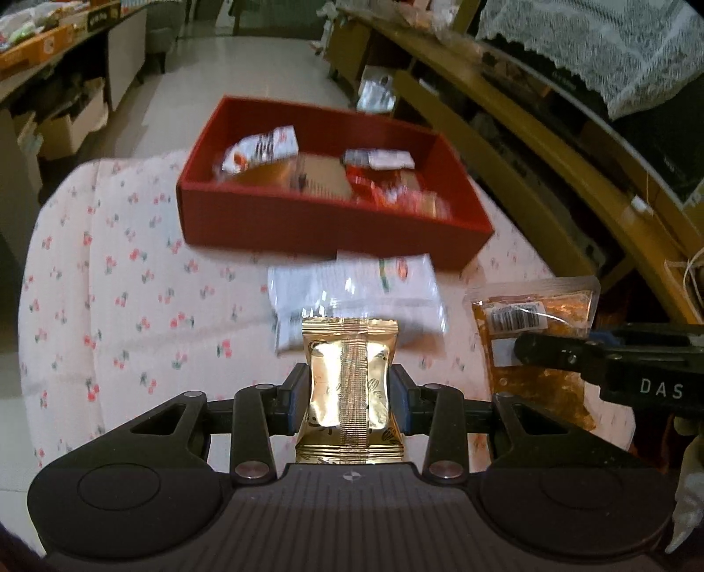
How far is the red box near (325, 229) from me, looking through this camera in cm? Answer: 27.9 centimeters.
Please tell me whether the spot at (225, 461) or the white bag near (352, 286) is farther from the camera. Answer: The white bag near (352, 286).
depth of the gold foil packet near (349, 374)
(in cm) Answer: 15.5 centimeters.
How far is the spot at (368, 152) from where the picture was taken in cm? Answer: 34.7 centimeters.
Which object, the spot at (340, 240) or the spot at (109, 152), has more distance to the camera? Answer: The spot at (109, 152).
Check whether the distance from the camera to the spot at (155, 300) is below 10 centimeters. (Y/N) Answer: N.
